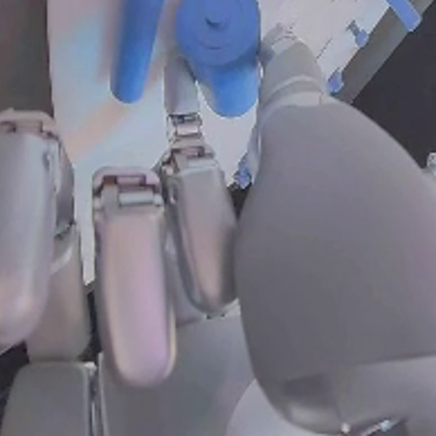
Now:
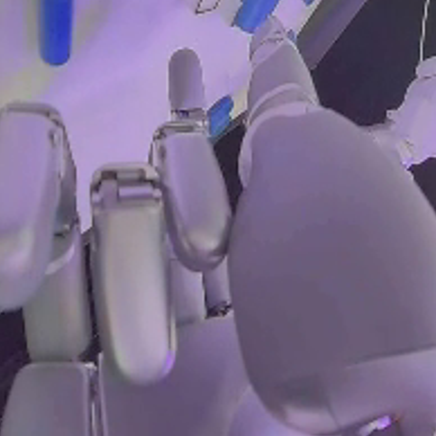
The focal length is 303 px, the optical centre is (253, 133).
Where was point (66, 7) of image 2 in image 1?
[148, 42]
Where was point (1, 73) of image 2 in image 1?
[67, 102]
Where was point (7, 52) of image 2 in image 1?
[77, 82]
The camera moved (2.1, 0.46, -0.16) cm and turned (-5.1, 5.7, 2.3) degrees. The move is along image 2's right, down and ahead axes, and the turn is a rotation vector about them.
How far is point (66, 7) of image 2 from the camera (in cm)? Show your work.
Match in image 1: (148, 42)
Lens distortion: too large to triangulate
Depth by eye ≈ 9.4 cm
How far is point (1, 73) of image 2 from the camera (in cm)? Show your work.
Match in image 1: (67, 102)
Lens distortion: too large to triangulate
Depth by eye ≈ 10.2 cm
